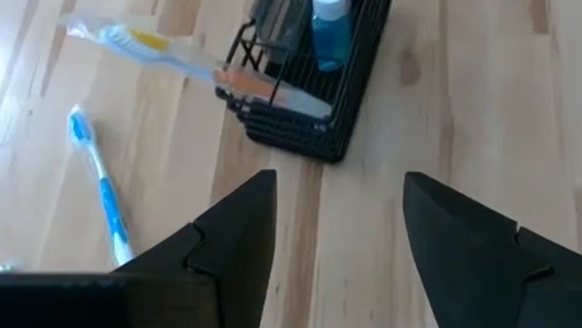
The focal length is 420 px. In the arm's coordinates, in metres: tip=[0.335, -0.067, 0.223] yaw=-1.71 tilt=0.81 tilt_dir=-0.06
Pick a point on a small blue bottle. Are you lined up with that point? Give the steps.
Small blue bottle: at (329, 18)
Spot straight below the gripper: (342, 280)
Gap right in the picture ≈ -0.002 m
Gap up in the picture ≈ 0.151 m
Picture right, in the arm's axes = (cos(yaw), sin(yaw)) = (cos(-1.71), sin(-1.71)) = (-0.139, -0.990)
Picture up, in the arm's axes = (-sin(yaw), cos(yaw)) = (0.990, -0.139)
Move = gap right · picture right + gap up · picture up = -0.002 · (-0.139, -0.990) + 0.151 · (0.990, -0.139) = (0.150, -0.019) m
Goal = tip + move = (0.335, -0.067) + (0.150, -0.019) = (0.485, -0.086) m
Distance to move = √(0.150² + (-0.019)²) = 0.151 m
Lined up (within 0.02 m)? 0.151 ≥ 0.02, so no
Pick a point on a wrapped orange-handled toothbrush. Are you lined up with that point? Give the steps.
Wrapped orange-handled toothbrush: at (197, 63)
Spot straight below the gripper: (342, 280)
Gap right in the picture ≈ -0.076 m
Gap up in the picture ≈ 0.101 m
Picture right, in the arm's axes = (cos(yaw), sin(yaw)) = (cos(-1.71), sin(-1.71)) = (-0.139, -0.990)
Picture up, in the arm's axes = (-sin(yaw), cos(yaw)) = (0.990, -0.139)
Move = gap right · picture right + gap up · picture up = -0.076 · (-0.139, -0.990) + 0.101 · (0.990, -0.139) = (0.111, 0.061) m
Goal = tip + move = (0.335, -0.067) + (0.111, 0.061) = (0.446, -0.006) m
Distance to move = √(0.111² + 0.061²) = 0.127 m
Lined up (within 0.02 m)? 0.127 ≥ 0.02, so no
